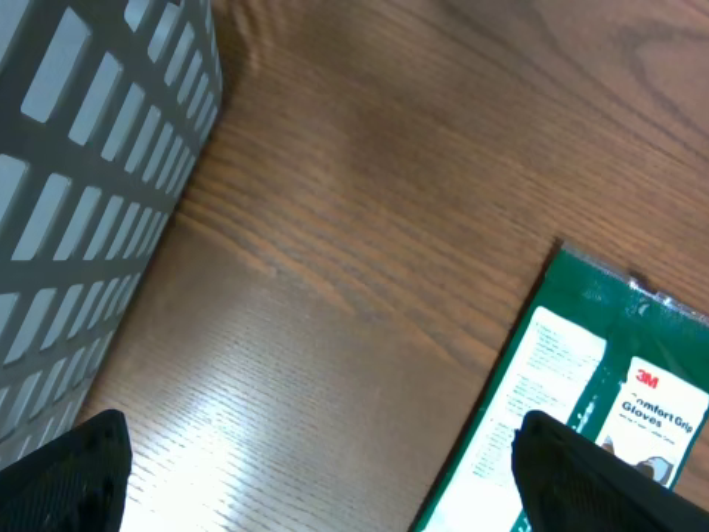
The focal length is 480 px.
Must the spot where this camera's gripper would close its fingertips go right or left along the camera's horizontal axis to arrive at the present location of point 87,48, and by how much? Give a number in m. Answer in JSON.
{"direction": "left", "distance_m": 0.060}

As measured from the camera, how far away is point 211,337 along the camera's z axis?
1.038 ft

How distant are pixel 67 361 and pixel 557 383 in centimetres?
28.9

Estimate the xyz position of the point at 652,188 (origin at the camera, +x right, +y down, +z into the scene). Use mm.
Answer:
(205, -54, 344)

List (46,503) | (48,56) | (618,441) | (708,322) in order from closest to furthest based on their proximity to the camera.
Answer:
(46,503) < (48,56) < (618,441) < (708,322)

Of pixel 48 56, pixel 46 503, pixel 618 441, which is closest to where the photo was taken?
pixel 46 503

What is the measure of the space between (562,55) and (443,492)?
30.8cm

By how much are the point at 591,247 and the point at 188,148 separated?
0.889 ft

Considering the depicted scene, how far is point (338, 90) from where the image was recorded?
327 mm

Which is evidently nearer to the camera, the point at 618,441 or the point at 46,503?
the point at 46,503

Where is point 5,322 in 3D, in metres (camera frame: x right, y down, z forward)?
(-0.103, 0.017, 0.134)

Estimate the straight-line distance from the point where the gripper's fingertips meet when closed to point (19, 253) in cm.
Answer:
9.7

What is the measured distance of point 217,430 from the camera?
12.43 inches

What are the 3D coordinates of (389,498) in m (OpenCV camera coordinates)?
(0.023, 0.157, 0.324)

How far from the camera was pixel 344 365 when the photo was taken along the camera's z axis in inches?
12.74

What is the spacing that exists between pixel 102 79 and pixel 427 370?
0.263 metres

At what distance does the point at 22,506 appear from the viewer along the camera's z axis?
60mm

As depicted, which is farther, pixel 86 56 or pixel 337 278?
pixel 337 278

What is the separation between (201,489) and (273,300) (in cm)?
13.6

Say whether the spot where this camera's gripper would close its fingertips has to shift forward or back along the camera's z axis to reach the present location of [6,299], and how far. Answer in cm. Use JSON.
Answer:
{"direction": "forward", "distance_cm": 3.4}

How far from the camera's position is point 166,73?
171 millimetres

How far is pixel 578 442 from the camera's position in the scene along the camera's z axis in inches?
3.13

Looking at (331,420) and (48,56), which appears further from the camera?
(331,420)

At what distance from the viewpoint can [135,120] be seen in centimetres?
16.2

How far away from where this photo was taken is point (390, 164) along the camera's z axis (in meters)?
0.329

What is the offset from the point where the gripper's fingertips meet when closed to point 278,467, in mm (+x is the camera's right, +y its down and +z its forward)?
(-44, 102, 224)

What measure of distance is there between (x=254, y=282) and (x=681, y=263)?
0.965 ft
